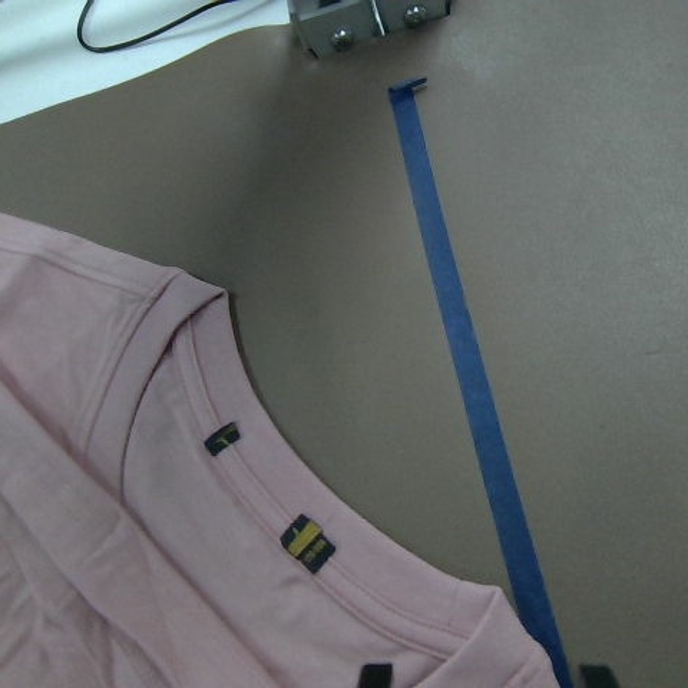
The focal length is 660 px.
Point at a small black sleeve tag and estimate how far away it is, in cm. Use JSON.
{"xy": [228, 433], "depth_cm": 24.1}
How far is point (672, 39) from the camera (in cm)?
26.6
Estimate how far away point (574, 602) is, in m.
0.20
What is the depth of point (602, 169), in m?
0.25
